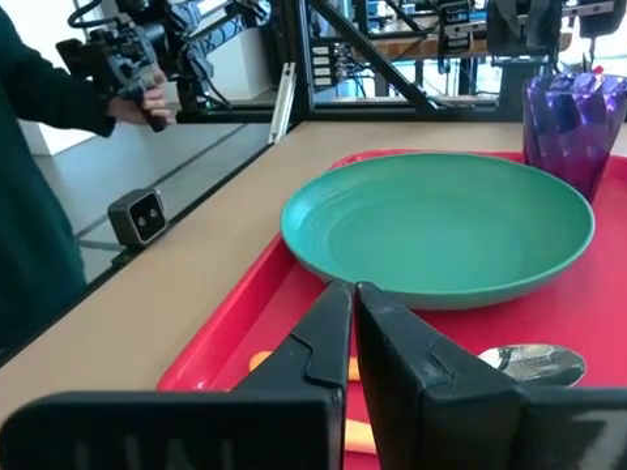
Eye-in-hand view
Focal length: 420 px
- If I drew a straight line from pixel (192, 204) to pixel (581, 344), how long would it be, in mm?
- 447 millimeters.
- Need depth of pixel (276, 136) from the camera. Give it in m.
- 0.790 meters.
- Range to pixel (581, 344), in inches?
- 10.9 inches.
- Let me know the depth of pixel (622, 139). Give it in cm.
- 60.1 centimeters.
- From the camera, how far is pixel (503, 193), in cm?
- 42.2 centimeters.
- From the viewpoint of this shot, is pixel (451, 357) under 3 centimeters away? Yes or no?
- No.
